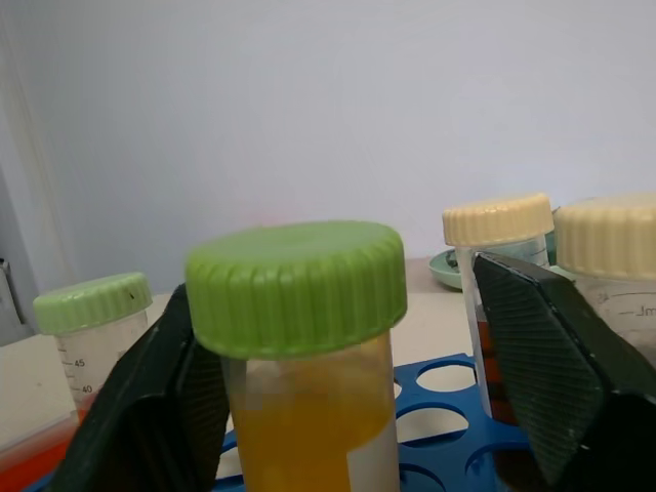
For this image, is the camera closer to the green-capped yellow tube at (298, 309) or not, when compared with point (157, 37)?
Yes.
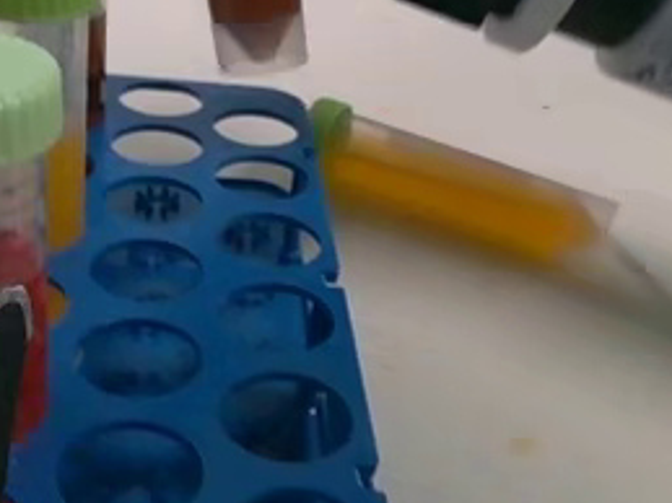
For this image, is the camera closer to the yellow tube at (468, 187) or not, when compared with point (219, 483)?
No.
